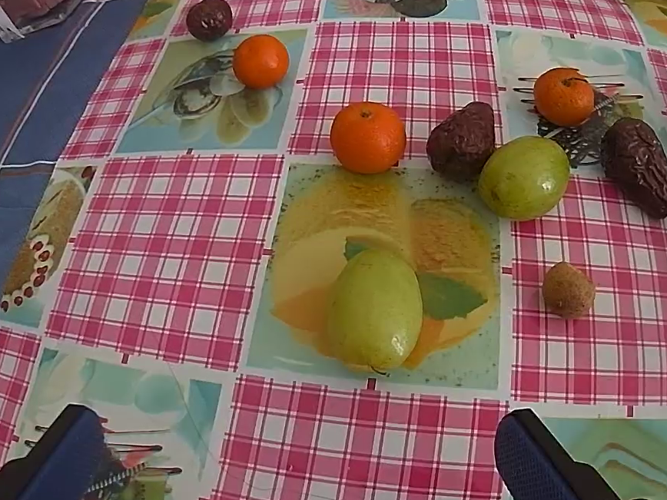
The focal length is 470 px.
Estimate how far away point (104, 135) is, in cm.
30.1
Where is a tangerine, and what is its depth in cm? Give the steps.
Position in the image: (365, 133)
Edge pixels: (330, 137), (406, 137)
Apparent size = 406 - 330 = 76 px
Real size ≈ 3.8 cm
Distance = focal length · real size / apparent size = 470 · 3.8 / 76 = 23.5 cm
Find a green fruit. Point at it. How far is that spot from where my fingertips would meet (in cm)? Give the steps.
Where the fingertips would meet: at (293, 393), depth ≈ 13.1 cm
Green fruit: at (373, 320), depth ≈ 17.8 cm
Forward = object depth - fingertip depth = 17.8 - 13.1 = 4.7 cm
Right of the fingertips ≈ 3.1 cm
Down from the fingertips ≈ -1.6 cm
Total distance = √(forward² + right² + down²) = √(4.7² + 3.1² + (-1.6)²) = 5.9 cm
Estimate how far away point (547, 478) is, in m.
0.077
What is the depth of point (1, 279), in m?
0.267
